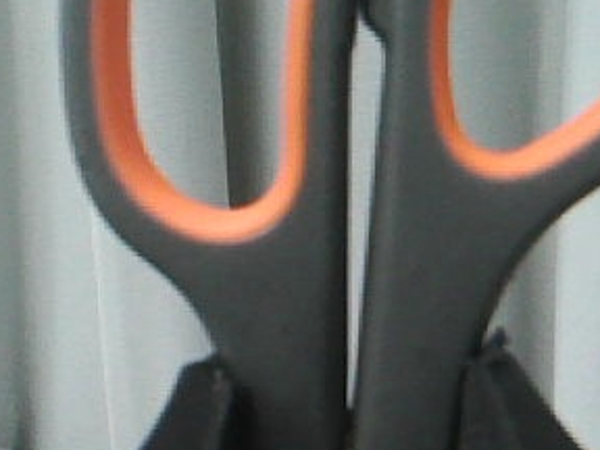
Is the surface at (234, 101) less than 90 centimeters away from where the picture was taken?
Yes.
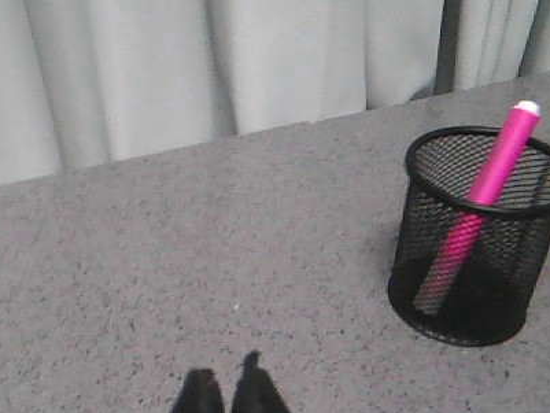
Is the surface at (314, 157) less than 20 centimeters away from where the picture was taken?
No.
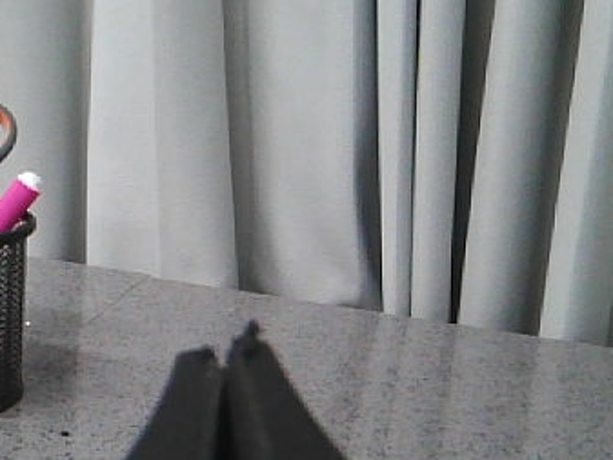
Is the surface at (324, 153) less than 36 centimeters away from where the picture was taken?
No.
